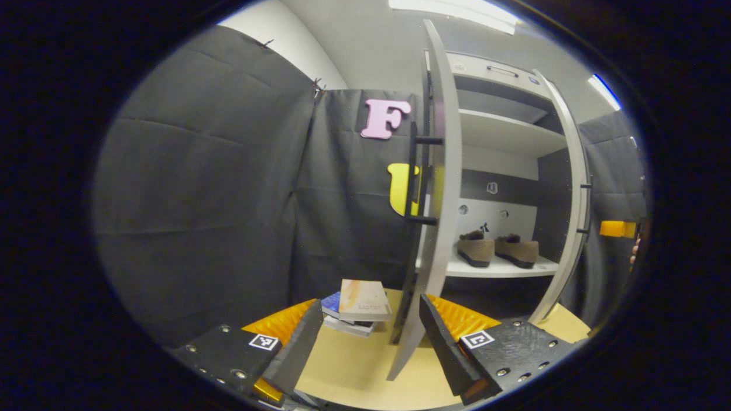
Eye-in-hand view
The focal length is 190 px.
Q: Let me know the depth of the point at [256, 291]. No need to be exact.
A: Estimated at 72 centimetres.
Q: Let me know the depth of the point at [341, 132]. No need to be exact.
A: Estimated at 107 centimetres.
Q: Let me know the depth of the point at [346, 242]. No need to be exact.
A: Estimated at 103 centimetres.
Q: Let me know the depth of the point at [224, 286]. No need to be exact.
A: Estimated at 56 centimetres.
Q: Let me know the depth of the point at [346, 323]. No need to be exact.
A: Estimated at 64 centimetres.
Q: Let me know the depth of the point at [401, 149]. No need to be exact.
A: Estimated at 102 centimetres.
